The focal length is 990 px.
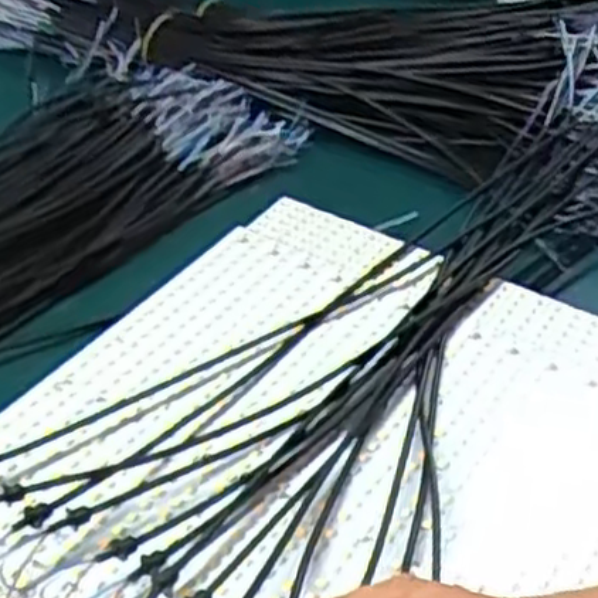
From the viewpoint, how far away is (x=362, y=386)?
0.40m

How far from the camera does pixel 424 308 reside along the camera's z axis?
0.43 m

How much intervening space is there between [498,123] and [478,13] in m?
0.07

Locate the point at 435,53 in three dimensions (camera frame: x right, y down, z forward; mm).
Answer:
(83, -148, 593)

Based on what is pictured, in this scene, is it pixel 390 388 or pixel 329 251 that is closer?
pixel 390 388

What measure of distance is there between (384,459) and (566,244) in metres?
0.20

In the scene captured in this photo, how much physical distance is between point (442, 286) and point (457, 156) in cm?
16.5

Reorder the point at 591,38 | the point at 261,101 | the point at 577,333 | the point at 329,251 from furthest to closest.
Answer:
the point at 261,101
the point at 591,38
the point at 329,251
the point at 577,333

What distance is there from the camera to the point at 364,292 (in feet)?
1.48

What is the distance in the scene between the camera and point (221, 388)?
0.41 metres

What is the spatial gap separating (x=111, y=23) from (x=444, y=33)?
0.713ft

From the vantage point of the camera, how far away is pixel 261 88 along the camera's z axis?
0.62 m

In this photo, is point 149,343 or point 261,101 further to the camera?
point 261,101

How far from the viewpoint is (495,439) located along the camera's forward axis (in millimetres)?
378

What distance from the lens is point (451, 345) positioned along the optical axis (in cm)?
42.5

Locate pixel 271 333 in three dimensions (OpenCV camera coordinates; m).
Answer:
(-0.011, 0.015, 0.426)

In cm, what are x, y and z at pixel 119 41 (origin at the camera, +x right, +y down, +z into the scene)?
(-11.5, -16.6, 66.1)

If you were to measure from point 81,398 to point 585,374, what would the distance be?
206 millimetres

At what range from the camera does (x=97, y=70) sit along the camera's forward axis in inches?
26.32

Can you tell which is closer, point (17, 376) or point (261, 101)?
point (17, 376)

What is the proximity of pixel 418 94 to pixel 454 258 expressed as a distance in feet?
0.54

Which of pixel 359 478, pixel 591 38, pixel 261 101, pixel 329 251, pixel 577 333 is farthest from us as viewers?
pixel 261 101

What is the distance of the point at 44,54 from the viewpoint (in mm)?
689
